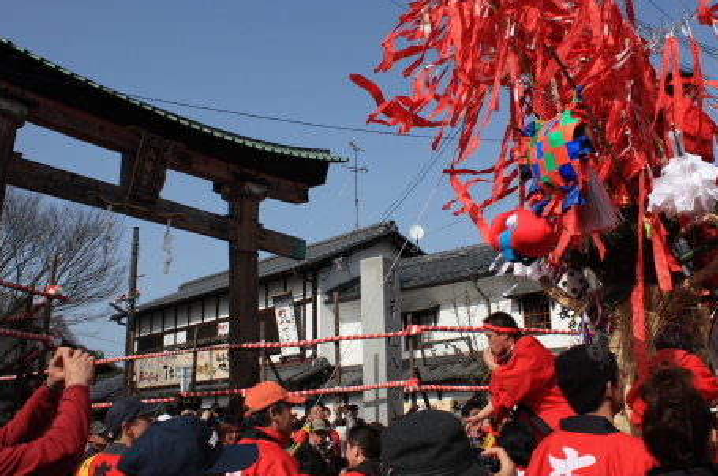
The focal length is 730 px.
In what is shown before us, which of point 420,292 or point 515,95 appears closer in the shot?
point 515,95

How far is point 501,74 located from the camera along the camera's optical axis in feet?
12.8

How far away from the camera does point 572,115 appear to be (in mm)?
3695

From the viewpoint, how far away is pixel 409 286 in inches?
880

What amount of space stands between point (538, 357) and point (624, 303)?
3.61ft

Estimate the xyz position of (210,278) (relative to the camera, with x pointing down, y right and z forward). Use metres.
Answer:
(1.89, -7.00, 34.75)

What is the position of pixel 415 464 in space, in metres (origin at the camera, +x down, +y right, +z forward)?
(0.59, 0.15, 1.91)

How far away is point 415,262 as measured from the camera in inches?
983

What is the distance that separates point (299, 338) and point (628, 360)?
2019 centimetres

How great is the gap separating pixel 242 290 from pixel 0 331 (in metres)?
5.06

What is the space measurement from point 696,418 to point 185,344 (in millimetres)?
26626

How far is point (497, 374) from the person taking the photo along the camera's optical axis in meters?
3.29

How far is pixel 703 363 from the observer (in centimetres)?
364

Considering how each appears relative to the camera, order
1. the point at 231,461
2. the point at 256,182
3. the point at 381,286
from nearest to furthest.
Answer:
1. the point at 231,461
2. the point at 381,286
3. the point at 256,182

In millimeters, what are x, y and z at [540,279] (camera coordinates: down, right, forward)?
(258, 1122, 4468)

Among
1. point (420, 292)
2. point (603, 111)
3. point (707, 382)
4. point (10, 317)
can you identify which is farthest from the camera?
point (420, 292)

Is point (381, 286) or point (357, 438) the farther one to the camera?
point (381, 286)

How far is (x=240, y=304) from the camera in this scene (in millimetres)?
10423

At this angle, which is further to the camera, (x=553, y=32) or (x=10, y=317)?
(x=10, y=317)

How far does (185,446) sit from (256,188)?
9007mm

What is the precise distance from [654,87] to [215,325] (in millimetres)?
24102

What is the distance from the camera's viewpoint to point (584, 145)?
3.61 metres

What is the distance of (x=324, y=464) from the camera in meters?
5.81
